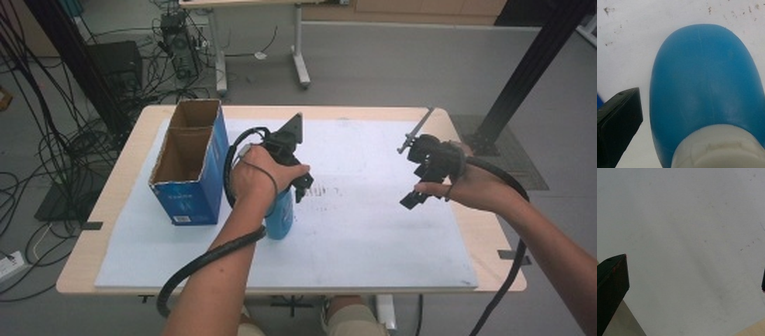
point column 691, row 20 camera range:
8 in
point column 605, row 54 camera range:
8 in
point column 599, row 91 camera range:
9 in
point column 603, row 60 camera range:
8 in
point column 667, row 21 camera range:
8 in
